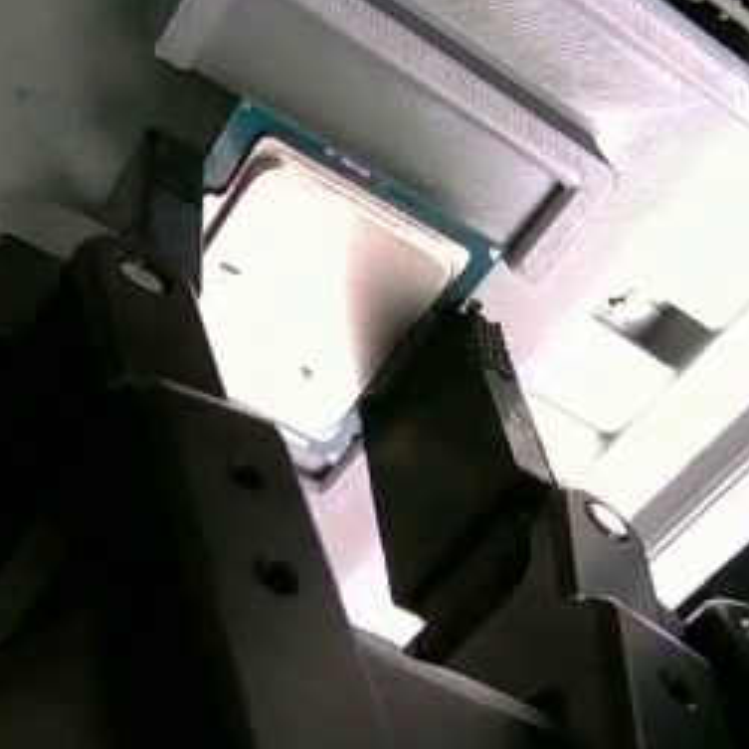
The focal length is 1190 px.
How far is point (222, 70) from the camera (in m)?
0.14
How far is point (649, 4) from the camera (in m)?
0.12
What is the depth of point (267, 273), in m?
0.15
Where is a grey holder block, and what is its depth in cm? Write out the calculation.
Position in the image: (270, 19)
Edge pixels: (356, 157), (433, 29)
Size in the image = √((433 - 356)² + (157 - 29)²) = 149 px
Real size ≈ 1.7 cm
Depth = focal length · real size / size in the image = 1190 · 1.7 / 149 = 13.6 cm
